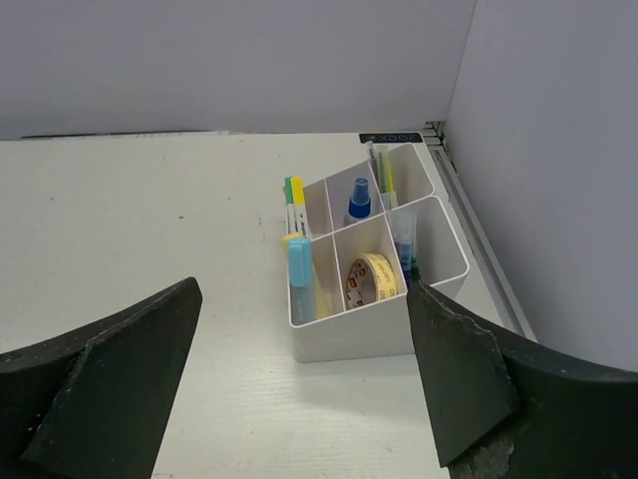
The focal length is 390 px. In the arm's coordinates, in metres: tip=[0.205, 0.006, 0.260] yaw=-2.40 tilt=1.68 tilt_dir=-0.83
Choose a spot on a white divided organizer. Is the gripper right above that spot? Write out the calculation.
White divided organizer: at (373, 329)
Spot straight below the gripper: (316, 475)
Offset right in the picture ≈ 0.052 m
Offset up in the picture ≈ 0.104 m
Picture right, in the arm's axes = (cos(yaw), sin(yaw)) = (cos(-2.40), sin(-2.40)) = (-0.737, -0.675)
Picture up, in the arm's axes = (-sin(yaw), cos(yaw)) = (0.675, -0.737)
Move = offset right × picture right + offset up × picture up = 0.052 × (-0.737, -0.675) + 0.104 × (0.675, -0.737) = (0.032, -0.112) m
Target = tip + move = (0.205, 0.006) + (0.032, -0.112) = (0.237, -0.106) m
Distance to move = √(0.032² + (-0.112)²) = 0.116 m
Lined up (within 0.02 m)? 0.116 ≥ 0.02, so no
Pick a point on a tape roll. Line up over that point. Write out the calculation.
Tape roll: at (377, 273)
Spot straight below the gripper: (316, 475)
Offset right in the picture ≈ 0.056 m
Offset up in the picture ≈ 0.136 m
Picture right, in the arm's axes = (cos(yaw), sin(yaw)) = (cos(-2.40), sin(-2.40)) = (-0.737, -0.675)
Picture up, in the arm's axes = (-sin(yaw), cos(yaw)) = (0.675, -0.737)
Move = offset right × picture right + offset up × picture up = 0.056 × (-0.737, -0.675) + 0.136 × (0.675, -0.737) = (0.051, -0.138) m
Target = tip + move = (0.205, 0.006) + (0.051, -0.138) = (0.256, -0.132) m
Distance to move = √(0.051² + (-0.138)²) = 0.147 m
Lined up before moving (within 0.02 m)? 0.147 ≥ 0.02, so no
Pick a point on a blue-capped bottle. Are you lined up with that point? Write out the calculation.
Blue-capped bottle: at (360, 200)
Spot straight below the gripper: (316, 475)
Offset right in the picture ≈ 0.044 m
Offset up in the picture ≈ 0.215 m
Picture right, in the arm's axes = (cos(yaw), sin(yaw)) = (cos(-2.40), sin(-2.40)) = (-0.737, -0.675)
Picture up, in the arm's axes = (-sin(yaw), cos(yaw)) = (0.675, -0.737)
Move = offset right × picture right + offset up × picture up = 0.044 × (-0.737, -0.675) + 0.215 × (0.675, -0.737) = (0.113, -0.188) m
Target = tip + move = (0.205, 0.006) + (0.113, -0.188) = (0.318, -0.182) m
Distance to move = √(0.113² + (-0.188)²) = 0.219 m
Lined up (within 0.02 m)? 0.219 ≥ 0.02, so no
